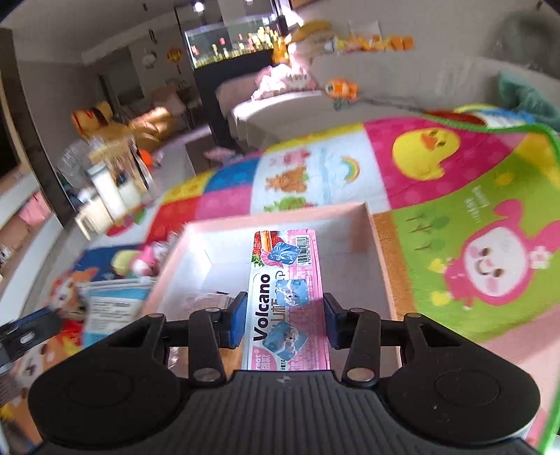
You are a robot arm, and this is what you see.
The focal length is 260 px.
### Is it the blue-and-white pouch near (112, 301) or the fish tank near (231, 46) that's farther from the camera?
fish tank

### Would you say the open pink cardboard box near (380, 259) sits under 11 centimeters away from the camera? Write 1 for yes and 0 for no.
0

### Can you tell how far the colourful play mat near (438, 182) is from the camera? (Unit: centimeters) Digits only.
29.2

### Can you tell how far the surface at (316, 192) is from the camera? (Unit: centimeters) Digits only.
36.2

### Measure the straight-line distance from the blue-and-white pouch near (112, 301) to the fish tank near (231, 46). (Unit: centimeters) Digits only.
247.9

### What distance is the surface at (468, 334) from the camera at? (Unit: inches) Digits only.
6.5

